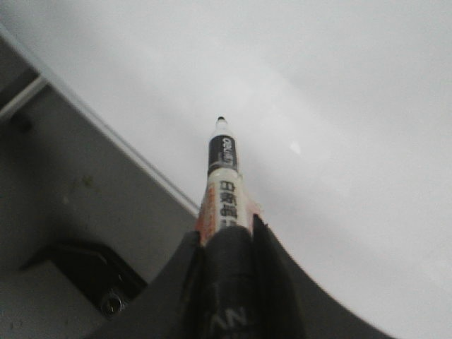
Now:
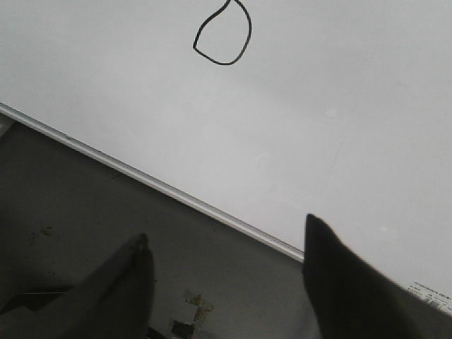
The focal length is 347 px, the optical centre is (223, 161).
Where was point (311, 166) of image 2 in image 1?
[390, 256]
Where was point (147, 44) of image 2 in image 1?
[208, 49]
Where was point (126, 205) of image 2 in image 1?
hidden
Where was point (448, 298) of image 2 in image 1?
out of view
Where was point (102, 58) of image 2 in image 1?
[151, 52]
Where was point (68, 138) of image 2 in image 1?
[104, 127]
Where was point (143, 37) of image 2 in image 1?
[204, 38]
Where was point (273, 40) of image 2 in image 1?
[386, 89]
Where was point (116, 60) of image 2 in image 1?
[167, 58]
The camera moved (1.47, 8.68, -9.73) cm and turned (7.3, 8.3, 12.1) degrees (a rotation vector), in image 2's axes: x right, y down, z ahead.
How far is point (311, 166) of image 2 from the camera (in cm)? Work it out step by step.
Match in image 1: (390, 256)
Lens distortion: small
Without the rotation = (390, 256) rotated by (-7.3, -8.3, -12.1) degrees = (357, 266)
Parallax in y = 266 - 166 = 100 px
Pixels from centre = 266 - 161 = 105 px
Depth = (focal length * move down - pixels from centre * move ahead) / parallax = (347 * 8.68 - 105 * (-9.73)) / 100 = (3011.96 - (-1021.65)) / 100 = 4033.61 / 100 = 40.3 cm
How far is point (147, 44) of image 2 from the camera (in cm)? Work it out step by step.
Match in image 1: (208, 49)
Lens distortion: small
Without the rotation = (208, 49) rotated by (-7.3, -8.3, -12.1) degrees = (140, 105)
Parallax in y = 105 - 44 = 61 px
Pixels from centre = 105 - 161 = -56 px
Depth = (focal length * move down - pixels from centre * move ahead) / parallax = (347 * 8.68 - (-56) * (-9.73)) / 61 = (3011.96 - 544.88) / 61 = 2467.08 / 61 = 40.4 cm
